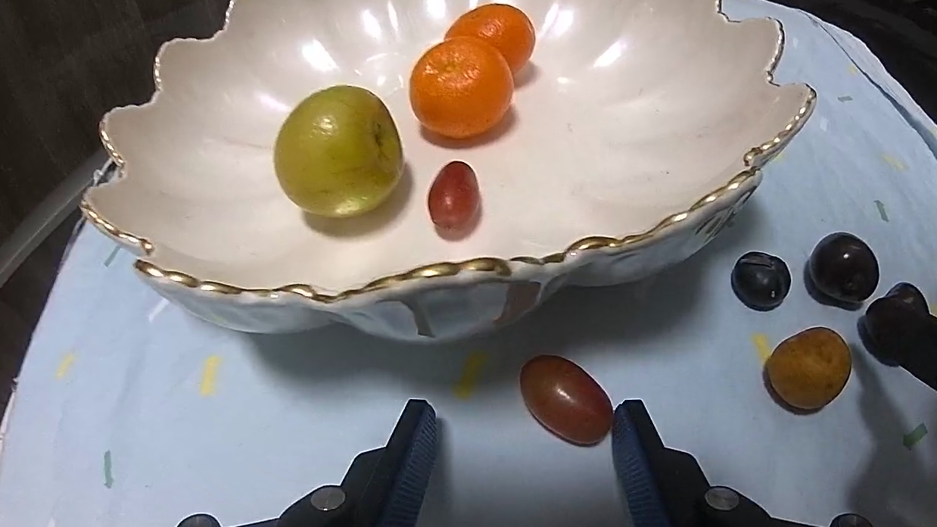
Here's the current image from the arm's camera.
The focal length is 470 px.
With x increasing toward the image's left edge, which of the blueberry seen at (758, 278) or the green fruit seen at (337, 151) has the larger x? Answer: the green fruit
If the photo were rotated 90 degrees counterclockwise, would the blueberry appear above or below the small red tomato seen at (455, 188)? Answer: above
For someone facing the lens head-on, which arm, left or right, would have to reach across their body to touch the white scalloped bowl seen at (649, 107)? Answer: right
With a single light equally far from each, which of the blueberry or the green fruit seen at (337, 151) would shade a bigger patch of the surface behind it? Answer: the green fruit
